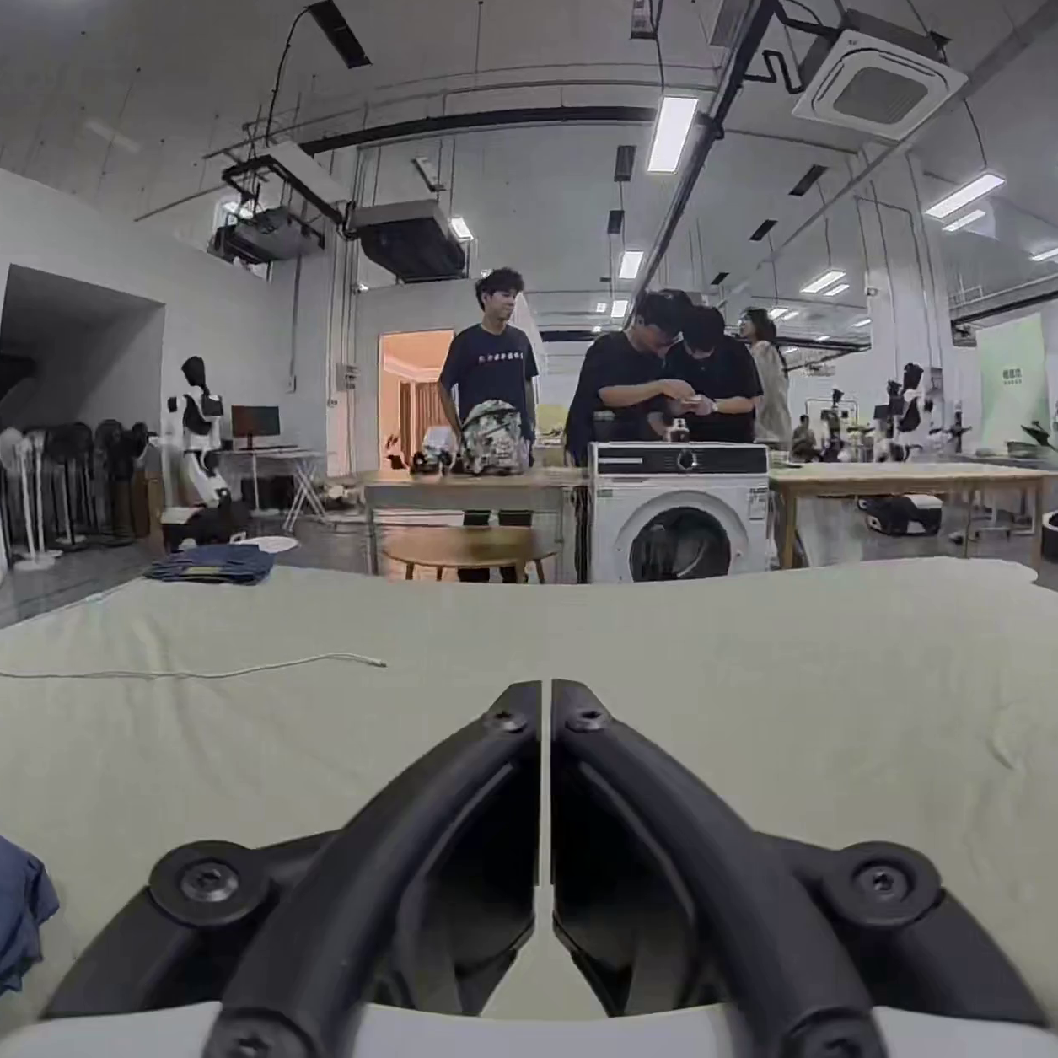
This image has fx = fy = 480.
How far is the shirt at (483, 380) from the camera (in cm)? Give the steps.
Actual size ≈ 44.3 cm
Endpoints: (439, 377), (526, 383)
Size in pixels = √((526 − 439)² + (383 − 377)²) = 87 px
Depth = focal length × actual size ÷ size in pixels = 480 × 44.3 ÷ 87 = 244.4 cm
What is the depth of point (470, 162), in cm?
629.9
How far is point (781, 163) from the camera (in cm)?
584.0
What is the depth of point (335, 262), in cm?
575.4
